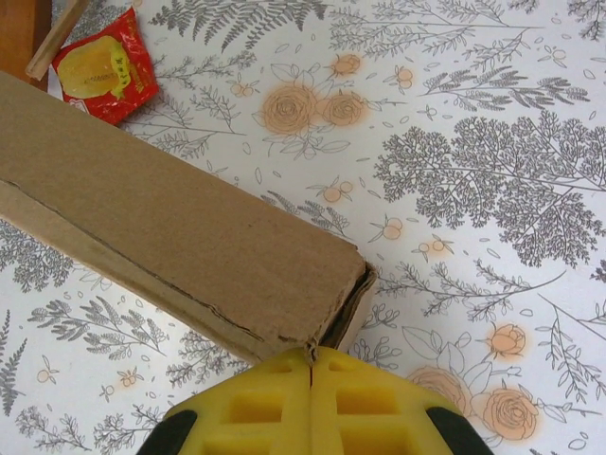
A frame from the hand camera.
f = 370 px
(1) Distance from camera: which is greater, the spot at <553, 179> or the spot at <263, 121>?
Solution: The spot at <263, 121>
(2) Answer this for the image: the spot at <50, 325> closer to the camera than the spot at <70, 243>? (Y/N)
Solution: N
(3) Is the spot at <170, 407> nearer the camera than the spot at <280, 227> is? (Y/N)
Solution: N
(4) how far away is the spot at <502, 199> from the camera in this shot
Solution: 0.237 metres
